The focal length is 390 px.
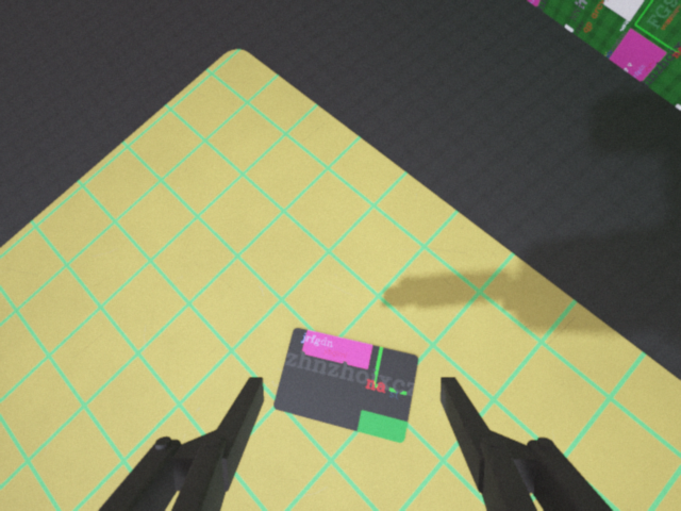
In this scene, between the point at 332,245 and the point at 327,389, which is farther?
the point at 332,245

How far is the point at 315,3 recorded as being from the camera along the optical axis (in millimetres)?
356

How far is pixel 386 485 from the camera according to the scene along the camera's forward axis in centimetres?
23.4

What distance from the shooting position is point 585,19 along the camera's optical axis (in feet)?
1.662

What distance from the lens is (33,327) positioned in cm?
28.9

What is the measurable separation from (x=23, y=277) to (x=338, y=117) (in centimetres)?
27.6

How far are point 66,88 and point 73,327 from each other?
223 mm

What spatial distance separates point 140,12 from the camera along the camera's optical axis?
0.376 metres

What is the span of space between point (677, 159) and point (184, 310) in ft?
1.201

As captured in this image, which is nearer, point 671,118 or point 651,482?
point 651,482

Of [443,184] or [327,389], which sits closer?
[327,389]

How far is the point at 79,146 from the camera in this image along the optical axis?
1.101ft

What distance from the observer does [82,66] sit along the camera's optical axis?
0.363 meters

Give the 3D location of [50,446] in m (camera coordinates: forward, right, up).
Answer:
(0.262, -0.194, -0.128)

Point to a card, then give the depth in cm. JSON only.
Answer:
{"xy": [347, 384], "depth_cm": 25.3}

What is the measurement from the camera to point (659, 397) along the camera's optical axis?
23.3cm

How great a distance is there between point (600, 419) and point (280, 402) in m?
0.195

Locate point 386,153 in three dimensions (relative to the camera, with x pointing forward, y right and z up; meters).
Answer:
(0.302, 0.036, 0.079)
